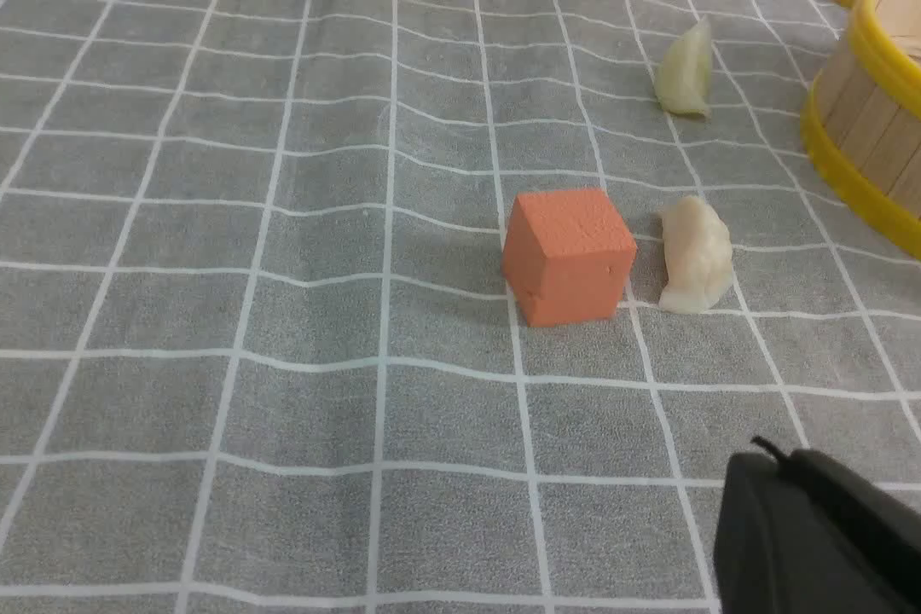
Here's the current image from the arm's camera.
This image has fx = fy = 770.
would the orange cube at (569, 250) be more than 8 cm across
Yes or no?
No
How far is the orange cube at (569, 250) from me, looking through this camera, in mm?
267 mm
